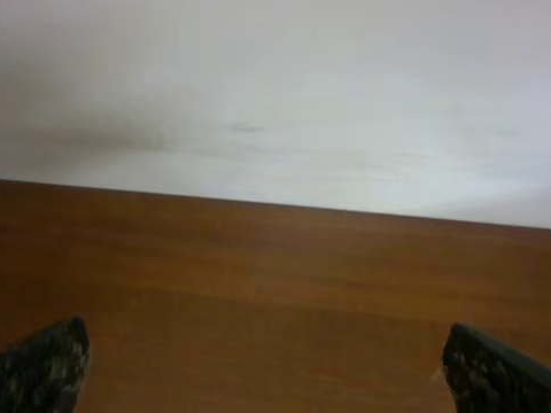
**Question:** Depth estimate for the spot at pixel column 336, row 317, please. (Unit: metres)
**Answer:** 0.489

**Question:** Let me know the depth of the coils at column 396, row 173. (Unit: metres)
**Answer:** not visible

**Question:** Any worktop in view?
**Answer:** yes

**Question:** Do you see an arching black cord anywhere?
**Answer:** no

